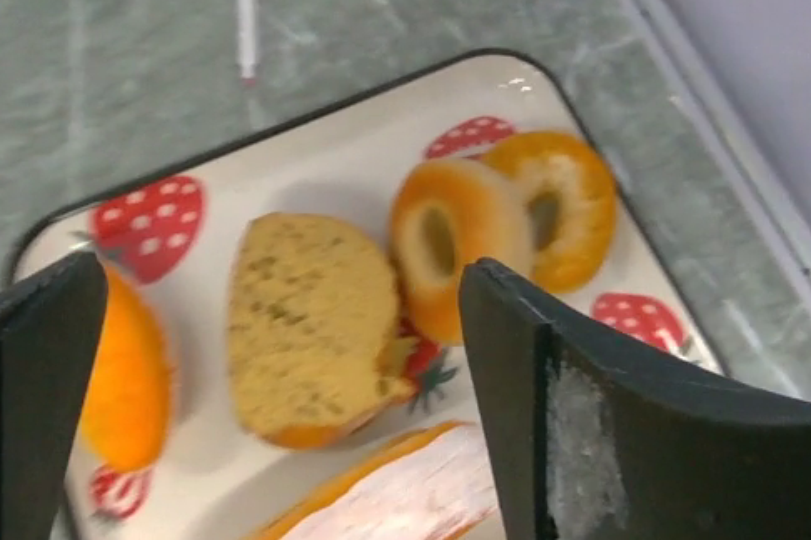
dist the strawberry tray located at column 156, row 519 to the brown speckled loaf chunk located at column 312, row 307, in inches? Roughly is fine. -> Best guess: 6 inches.
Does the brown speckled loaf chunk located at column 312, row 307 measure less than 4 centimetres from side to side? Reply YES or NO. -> NO
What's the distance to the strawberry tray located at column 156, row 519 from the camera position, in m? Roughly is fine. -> Approximately 0.38 metres.
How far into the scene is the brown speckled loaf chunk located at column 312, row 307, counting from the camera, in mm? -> The brown speckled loaf chunk located at column 312, row 307 sits about 369 millimetres away.
